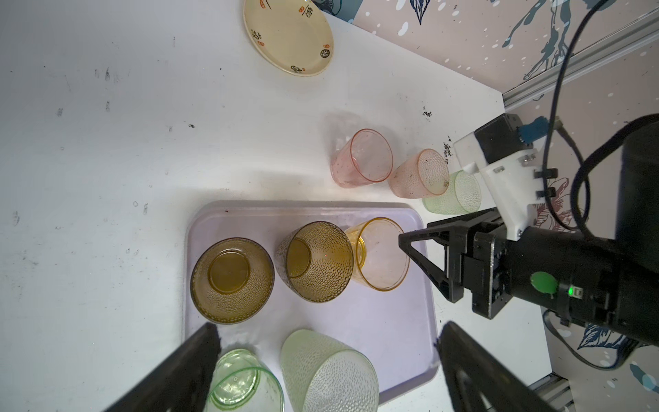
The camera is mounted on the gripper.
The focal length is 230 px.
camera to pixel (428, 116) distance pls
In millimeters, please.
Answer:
approx. 517 mm
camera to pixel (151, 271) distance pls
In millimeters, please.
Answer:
approx. 255 mm
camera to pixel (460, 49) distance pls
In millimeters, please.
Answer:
approx. 557 mm
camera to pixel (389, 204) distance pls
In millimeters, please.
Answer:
approx. 423 mm
